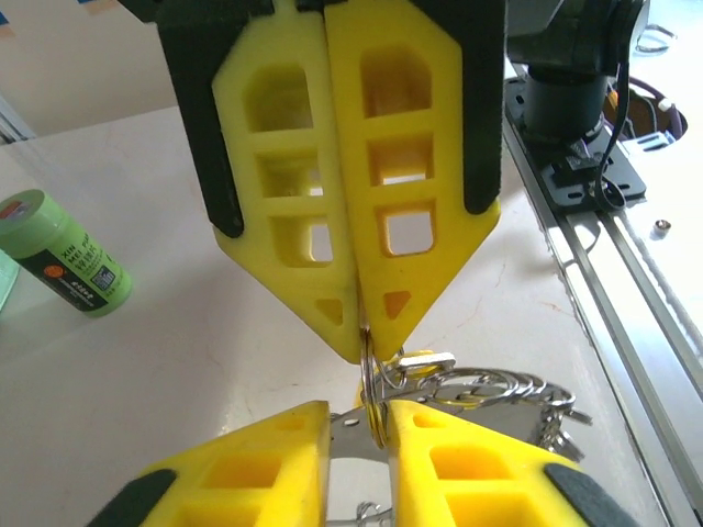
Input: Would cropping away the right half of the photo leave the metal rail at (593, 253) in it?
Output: No
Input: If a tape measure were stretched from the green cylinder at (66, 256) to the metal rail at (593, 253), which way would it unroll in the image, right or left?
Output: Right
